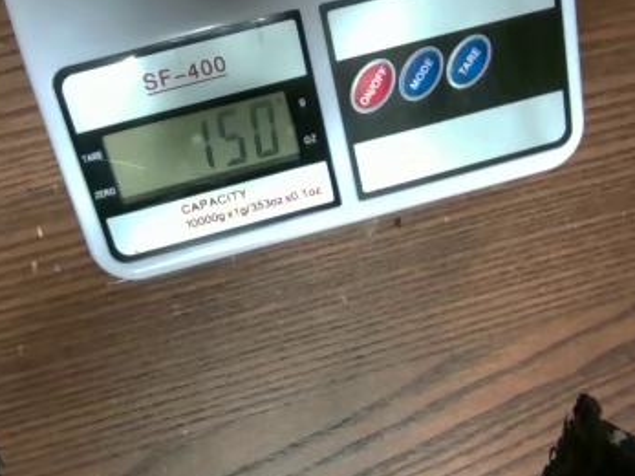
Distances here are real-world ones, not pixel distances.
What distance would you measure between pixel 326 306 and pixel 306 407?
36mm

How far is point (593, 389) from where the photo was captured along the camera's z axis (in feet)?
0.71

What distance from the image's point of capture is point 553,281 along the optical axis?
0.680 feet

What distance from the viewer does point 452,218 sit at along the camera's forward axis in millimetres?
198

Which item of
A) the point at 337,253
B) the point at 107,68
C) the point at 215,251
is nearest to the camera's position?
the point at 107,68

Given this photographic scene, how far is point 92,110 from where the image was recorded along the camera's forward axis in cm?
15.6

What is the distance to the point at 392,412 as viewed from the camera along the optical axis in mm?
207

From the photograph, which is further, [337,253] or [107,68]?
[337,253]

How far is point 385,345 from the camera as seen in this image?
0.663 ft

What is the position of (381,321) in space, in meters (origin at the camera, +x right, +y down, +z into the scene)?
(0.021, 0.028, 0.200)

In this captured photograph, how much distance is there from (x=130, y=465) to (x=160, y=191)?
0.10 meters

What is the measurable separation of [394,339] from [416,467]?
0.05 metres

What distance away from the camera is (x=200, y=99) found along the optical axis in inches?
6.30

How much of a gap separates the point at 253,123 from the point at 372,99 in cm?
3.4

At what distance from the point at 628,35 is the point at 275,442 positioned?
17.8 cm

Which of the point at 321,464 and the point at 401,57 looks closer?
the point at 401,57

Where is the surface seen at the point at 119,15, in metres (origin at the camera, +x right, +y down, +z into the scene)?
(-0.051, -0.057, 0.150)

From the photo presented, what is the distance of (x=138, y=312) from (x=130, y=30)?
8.6 cm

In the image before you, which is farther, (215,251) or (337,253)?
(337,253)

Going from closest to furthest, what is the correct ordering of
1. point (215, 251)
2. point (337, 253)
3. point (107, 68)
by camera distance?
point (107, 68) → point (215, 251) → point (337, 253)

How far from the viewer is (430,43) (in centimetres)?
16.7

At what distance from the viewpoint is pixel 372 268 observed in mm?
197

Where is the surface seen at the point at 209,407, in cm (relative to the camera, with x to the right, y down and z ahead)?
(-3.6, 5.6, 19.6)
